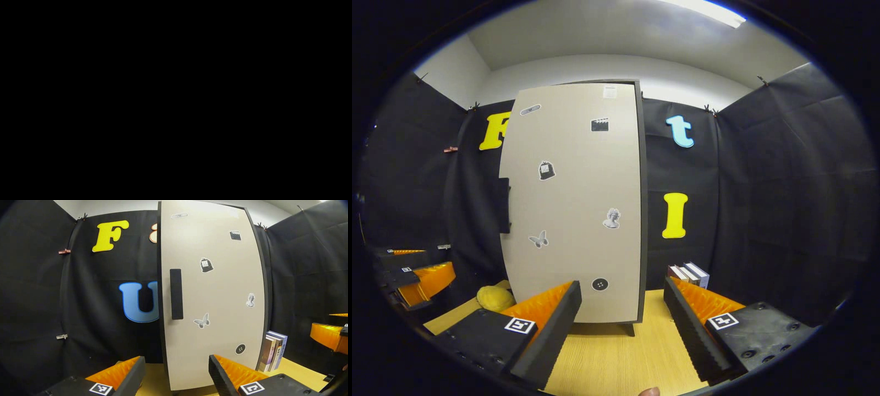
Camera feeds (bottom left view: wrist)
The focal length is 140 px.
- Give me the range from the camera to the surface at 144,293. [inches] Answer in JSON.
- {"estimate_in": 34.3}
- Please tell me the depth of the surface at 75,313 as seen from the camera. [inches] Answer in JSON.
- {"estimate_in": 31.2}
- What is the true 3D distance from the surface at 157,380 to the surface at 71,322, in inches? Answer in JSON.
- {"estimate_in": 30.2}
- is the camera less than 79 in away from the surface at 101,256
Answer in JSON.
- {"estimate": true}
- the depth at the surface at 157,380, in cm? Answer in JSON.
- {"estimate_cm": 62.2}
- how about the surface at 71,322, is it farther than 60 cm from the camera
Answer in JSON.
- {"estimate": true}
